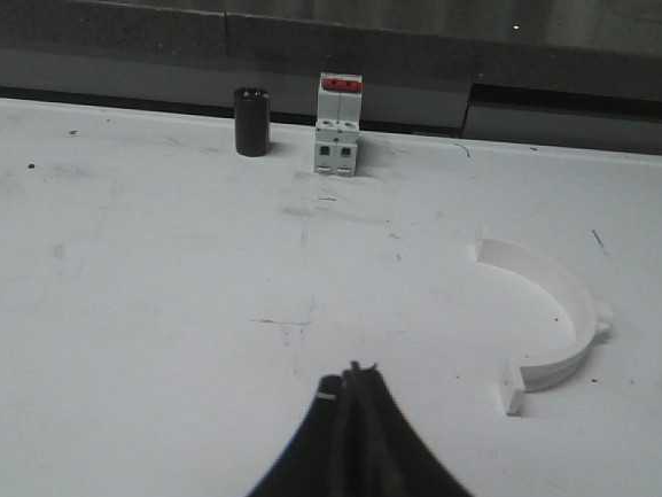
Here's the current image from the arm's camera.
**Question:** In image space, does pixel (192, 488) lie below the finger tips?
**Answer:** Yes.

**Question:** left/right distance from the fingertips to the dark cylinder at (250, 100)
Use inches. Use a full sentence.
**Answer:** The side-to-side move that centers the gripper on the dark cylinder at (250, 100) is 3.2 in left.

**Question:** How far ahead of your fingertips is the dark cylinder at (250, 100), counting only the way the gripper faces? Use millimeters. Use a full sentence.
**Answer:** The along-axis distance from the fingertips to the dark cylinder at (250, 100) works out to 385 mm.

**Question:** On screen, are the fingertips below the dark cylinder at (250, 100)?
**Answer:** Yes.

